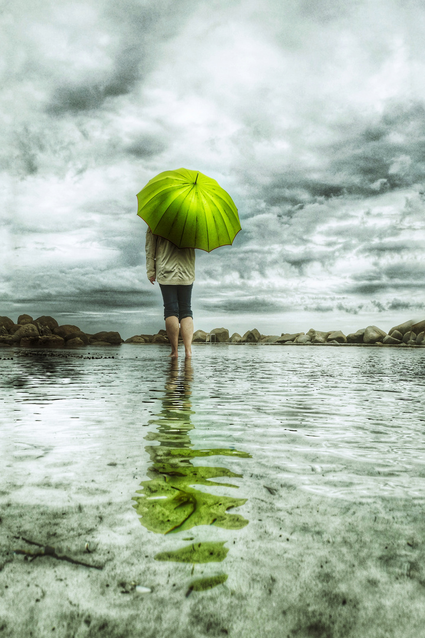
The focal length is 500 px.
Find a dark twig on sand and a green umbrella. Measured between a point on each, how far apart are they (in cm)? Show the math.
Dark twig on sand: at (49, 553), depth ≈ 121.9 cm
Green umbrella: at (189, 210), depth ≈ 483.2 cm
Offset across the image ≈ 163.5 cm
Depth offset = 483.2 - 121.9 = 361.3 cm
Distance = √(offset across the image² + depth offset²) = √(163.5² + 361.3²) = 396.6 cm
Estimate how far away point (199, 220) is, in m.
4.919
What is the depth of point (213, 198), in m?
5.038
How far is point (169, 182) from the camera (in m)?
4.861
